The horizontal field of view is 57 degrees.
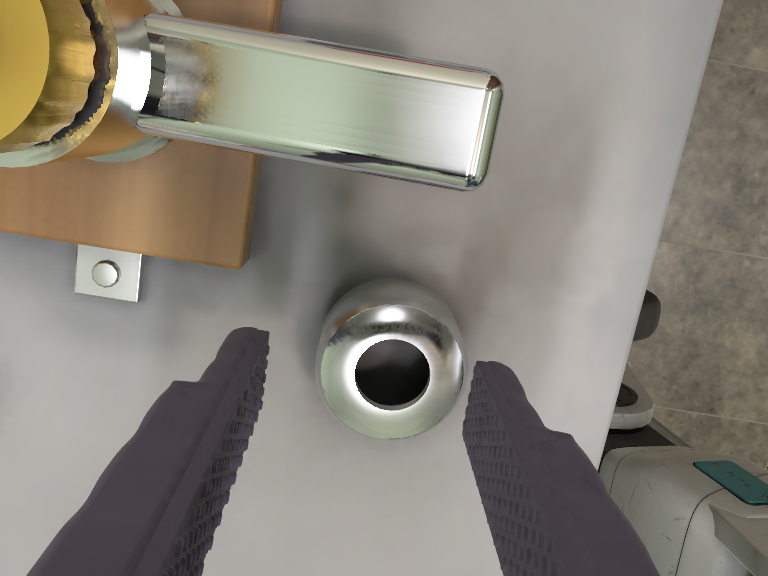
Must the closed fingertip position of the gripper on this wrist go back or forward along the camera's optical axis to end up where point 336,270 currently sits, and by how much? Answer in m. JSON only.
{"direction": "forward", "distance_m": 0.057}

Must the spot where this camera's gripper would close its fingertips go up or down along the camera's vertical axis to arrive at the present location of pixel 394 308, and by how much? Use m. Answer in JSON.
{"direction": "up", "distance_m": 0.021}

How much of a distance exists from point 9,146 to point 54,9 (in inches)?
1.21

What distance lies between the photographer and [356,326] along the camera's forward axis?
0.776 ft

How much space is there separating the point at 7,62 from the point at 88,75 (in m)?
0.020

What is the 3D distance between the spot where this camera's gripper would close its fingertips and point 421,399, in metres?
0.042

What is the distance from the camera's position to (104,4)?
15.7 cm

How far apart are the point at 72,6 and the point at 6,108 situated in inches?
1.07

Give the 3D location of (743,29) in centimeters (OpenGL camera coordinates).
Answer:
(53.9, 38.7, -105.6)

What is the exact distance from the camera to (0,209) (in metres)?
0.237

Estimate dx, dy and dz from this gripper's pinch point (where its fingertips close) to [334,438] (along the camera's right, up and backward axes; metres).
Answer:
(-0.015, -0.032, -0.073)

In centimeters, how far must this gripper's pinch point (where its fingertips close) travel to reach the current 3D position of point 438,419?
4.9

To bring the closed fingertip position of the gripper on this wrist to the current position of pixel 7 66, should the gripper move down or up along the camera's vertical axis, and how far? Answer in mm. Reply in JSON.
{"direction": "up", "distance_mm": 71}

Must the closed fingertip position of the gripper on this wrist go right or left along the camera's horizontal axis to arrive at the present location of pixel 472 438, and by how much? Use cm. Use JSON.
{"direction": "right", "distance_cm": 2.9}

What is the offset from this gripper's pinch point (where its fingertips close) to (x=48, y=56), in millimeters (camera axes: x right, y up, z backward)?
(-60, 73, 70)

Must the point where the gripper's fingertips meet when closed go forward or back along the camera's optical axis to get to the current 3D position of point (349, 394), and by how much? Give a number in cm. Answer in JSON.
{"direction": "forward", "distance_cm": 3.5}

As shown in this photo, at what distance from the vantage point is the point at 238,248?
242 mm

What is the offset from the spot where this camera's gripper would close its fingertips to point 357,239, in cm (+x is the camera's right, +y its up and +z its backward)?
(-0.5, 4.6, -5.4)

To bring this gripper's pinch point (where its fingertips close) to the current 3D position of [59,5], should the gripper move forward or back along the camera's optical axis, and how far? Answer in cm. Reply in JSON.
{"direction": "back", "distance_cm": 6.5}

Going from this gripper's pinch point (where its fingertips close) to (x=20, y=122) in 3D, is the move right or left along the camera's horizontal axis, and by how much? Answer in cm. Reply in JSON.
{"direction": "left", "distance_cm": 6.7}
